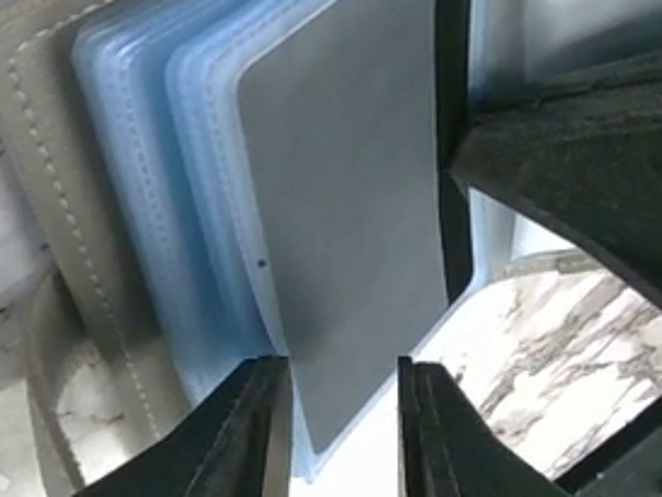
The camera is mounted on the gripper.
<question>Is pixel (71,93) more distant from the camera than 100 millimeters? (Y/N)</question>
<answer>Y</answer>
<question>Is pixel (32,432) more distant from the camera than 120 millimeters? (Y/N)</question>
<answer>Y</answer>
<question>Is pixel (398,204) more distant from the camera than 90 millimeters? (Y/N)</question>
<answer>Y</answer>
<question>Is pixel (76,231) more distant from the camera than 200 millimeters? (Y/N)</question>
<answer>N</answer>
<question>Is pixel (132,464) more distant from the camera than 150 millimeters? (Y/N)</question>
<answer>N</answer>
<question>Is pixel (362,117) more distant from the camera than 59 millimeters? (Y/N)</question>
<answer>Y</answer>
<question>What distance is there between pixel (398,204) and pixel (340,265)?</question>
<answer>16 millimeters</answer>
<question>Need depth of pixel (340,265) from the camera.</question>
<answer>155 millimeters</answer>
